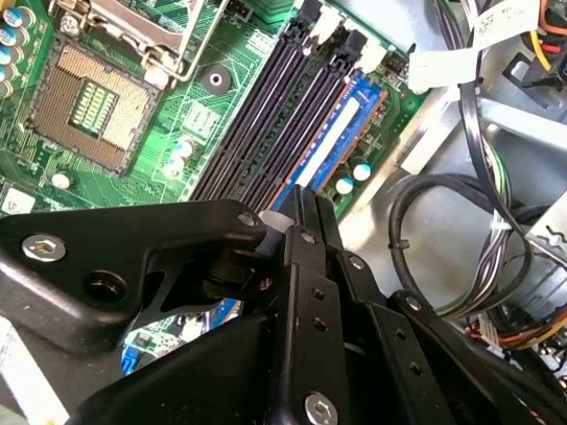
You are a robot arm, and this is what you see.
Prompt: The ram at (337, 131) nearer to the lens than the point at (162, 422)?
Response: no

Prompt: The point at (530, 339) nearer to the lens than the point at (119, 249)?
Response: no

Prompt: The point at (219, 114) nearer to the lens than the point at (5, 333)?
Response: no

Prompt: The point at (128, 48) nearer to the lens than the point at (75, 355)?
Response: no

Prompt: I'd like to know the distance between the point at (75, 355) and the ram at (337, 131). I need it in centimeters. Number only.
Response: 13.7

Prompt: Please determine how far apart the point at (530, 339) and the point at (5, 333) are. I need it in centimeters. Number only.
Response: 19.6

